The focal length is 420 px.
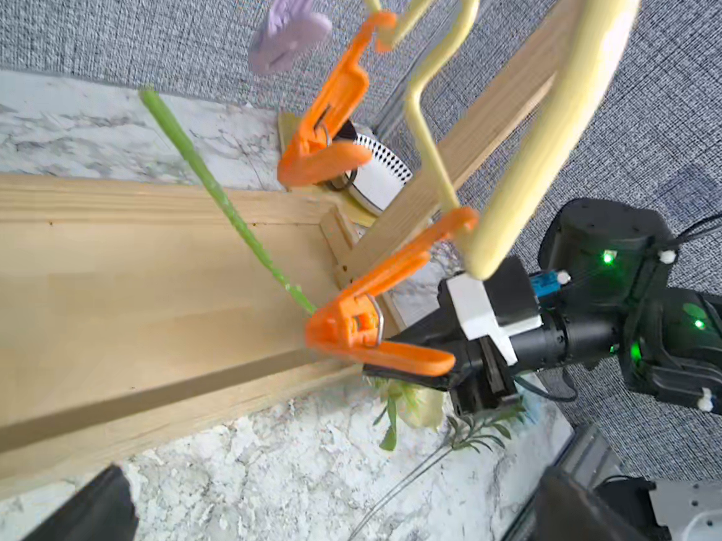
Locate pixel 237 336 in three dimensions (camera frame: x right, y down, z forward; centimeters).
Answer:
(-13.4, 6.6, 43.9)

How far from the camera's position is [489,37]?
81.8cm

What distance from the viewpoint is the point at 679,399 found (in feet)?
1.057

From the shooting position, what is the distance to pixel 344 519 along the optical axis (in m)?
0.411

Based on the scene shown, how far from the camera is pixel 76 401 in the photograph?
0.316m

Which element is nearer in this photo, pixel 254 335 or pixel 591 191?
pixel 254 335

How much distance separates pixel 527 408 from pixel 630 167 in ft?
1.326

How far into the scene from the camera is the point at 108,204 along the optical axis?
395mm

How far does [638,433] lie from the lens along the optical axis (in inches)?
29.29

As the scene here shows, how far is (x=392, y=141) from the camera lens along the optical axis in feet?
3.186

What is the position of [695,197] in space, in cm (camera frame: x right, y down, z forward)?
(49.9, -10.5, 66.7)

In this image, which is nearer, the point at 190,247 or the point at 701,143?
the point at 190,247

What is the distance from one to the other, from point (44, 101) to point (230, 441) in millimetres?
416

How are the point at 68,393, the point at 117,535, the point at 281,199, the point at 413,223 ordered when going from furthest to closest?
1. the point at 281,199
2. the point at 413,223
3. the point at 68,393
4. the point at 117,535

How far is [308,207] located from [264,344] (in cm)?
20.4

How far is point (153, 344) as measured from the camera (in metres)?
0.378

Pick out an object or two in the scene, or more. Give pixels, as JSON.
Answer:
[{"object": "cream rose stem", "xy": [225, 200]}]

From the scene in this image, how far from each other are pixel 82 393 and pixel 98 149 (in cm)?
27.3
